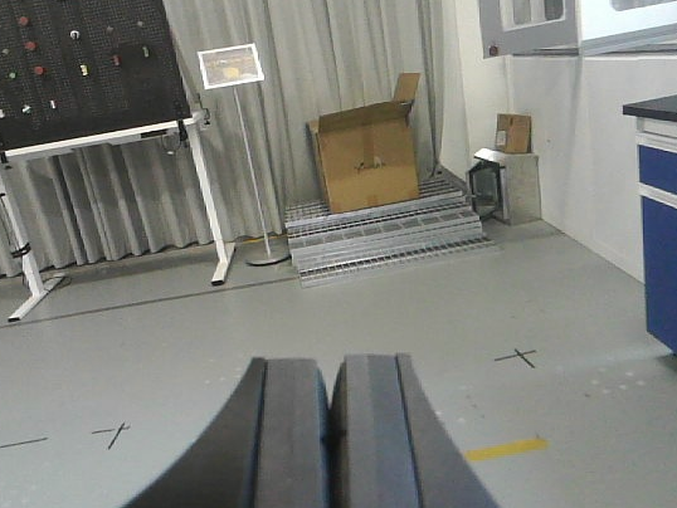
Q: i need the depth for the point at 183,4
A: 340 cm
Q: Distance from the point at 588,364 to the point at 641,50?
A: 108 cm
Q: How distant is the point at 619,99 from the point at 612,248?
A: 64 cm
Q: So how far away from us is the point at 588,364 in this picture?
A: 190 cm
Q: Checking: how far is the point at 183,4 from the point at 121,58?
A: 76 cm
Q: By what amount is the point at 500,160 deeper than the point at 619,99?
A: 96 cm
